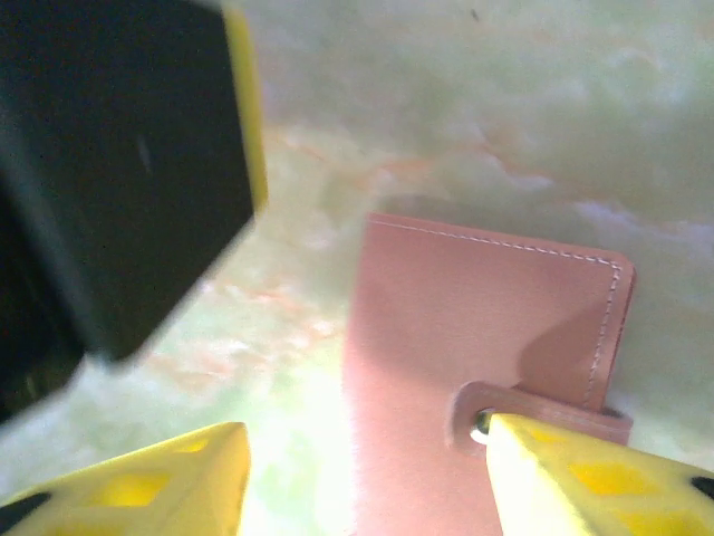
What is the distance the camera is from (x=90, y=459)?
0.220 metres

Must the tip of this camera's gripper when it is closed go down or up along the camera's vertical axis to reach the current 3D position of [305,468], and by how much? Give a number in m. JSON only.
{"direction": "down", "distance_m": 0.041}

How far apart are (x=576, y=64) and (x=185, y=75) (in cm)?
11.0

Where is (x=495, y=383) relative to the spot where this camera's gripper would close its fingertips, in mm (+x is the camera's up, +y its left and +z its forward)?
(4, -37, 31)

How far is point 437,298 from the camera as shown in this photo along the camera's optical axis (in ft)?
0.434

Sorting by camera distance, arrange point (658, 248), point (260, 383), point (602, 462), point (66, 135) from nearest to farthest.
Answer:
point (66, 135)
point (602, 462)
point (658, 248)
point (260, 383)

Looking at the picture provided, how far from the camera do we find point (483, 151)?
134 millimetres

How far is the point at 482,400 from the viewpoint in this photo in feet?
0.402

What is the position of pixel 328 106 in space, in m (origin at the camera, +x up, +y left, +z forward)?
(0.058, 0.011, 0.155)

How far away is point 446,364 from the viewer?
13.1cm

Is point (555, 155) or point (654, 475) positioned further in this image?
point (555, 155)

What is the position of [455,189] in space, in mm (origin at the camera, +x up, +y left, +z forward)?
(25, -30, 139)

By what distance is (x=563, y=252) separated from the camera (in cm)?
12.3

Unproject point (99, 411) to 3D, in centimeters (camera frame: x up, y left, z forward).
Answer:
(-7.2, 13.1, 21.6)

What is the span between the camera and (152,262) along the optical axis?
0.066 meters

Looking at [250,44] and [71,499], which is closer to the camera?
[71,499]

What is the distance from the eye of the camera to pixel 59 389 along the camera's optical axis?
0.067m

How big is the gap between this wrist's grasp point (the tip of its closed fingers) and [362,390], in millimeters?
55

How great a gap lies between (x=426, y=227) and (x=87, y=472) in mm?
104

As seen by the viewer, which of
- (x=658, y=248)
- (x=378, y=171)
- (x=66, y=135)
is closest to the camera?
(x=66, y=135)

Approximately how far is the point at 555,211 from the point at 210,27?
10.4 cm

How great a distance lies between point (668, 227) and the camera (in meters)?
0.116

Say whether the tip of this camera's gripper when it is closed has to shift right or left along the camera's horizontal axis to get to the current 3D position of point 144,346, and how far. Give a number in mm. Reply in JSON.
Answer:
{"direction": "left", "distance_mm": 37}

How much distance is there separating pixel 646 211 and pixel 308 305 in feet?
0.366

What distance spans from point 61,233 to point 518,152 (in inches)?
4.66

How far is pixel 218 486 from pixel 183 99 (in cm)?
6.5

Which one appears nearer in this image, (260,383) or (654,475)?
(654,475)
